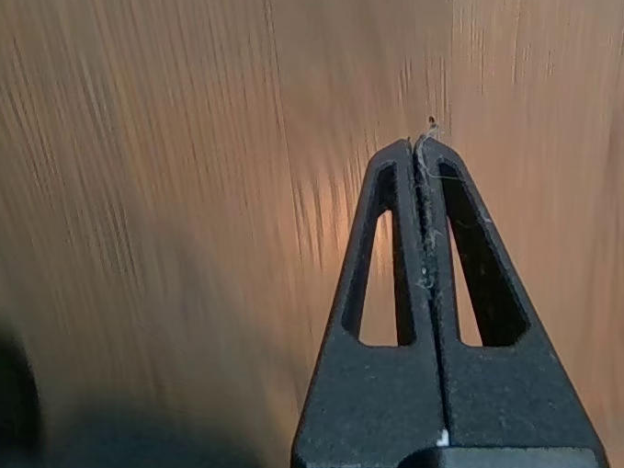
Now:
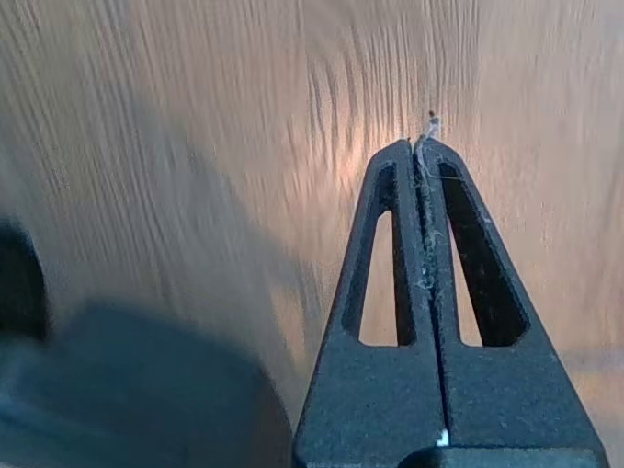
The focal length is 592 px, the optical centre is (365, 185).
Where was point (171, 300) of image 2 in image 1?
[163, 390]
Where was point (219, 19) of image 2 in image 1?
[201, 121]
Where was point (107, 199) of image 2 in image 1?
[97, 295]
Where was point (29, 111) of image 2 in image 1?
[18, 215]
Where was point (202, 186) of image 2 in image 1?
[191, 278]
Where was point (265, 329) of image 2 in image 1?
[259, 414]
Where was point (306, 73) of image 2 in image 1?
[288, 166]
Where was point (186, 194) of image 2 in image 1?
[175, 286]
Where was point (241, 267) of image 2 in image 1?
[232, 354]
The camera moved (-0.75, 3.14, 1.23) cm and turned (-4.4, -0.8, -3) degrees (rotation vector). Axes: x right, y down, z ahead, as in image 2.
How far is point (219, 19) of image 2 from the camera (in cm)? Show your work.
Same point in image 1: (201, 121)
Lens distortion: small
With the camera's turn undone = (201, 121) rotated by (4.4, 0.8, 3) degrees = (213, 66)
Shift in y = 66 - 19 = 47 px
Pixels from centre = 66 - 185 = -119 px
Depth = (focal length * move down - pixels from centre * move ahead) / shift = (592 * 3.14 - (-119) * 1.23) / 47 = (1858.88 - (-146.37)) / 47 = 2005.25 / 47 = 42.7 cm
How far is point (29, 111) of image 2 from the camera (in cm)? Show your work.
Same point in image 1: (18, 215)
Lens distortion: small
With the camera's turn undone = (18, 215) rotated by (4.4, 0.8, 3) degrees = (29, 152)
Shift in y = 152 - 111 = 41 px
Pixels from centre = 152 - 185 = -33 px
Depth = (focal length * move down - pixels from centre * move ahead) / shift = (592 * 3.14 - (-33) * 1.23) / 41 = (1858.88 - (-40.59)) / 41 = 1899.47 / 41 = 46.3 cm
